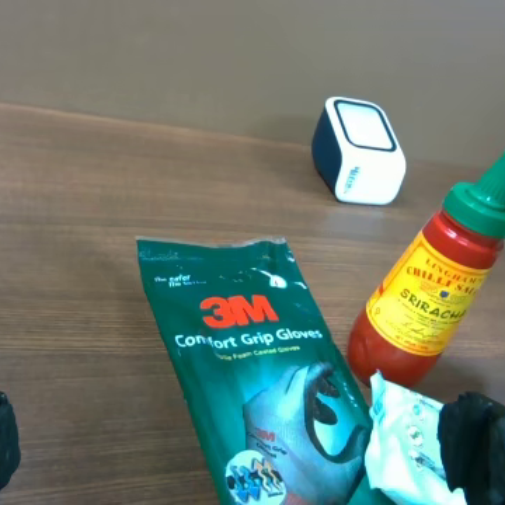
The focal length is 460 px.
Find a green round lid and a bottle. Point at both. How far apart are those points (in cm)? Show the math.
Green round lid: pixel (479, 204), depth ≈ 25.6 cm
Bottle: pixel (417, 307), depth ≈ 29.1 cm
Gap in the image plane ≈ 6.6 cm
Depth gap = 29.1 - 25.6 = 3.5 cm
Distance = sqrt(gap in the image plane^2 + depth gap^2) = sqrt(6.6^2 + 3.5^2) = 7.5 cm
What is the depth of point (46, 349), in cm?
30.0
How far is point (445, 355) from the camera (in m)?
0.378
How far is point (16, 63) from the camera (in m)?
0.535
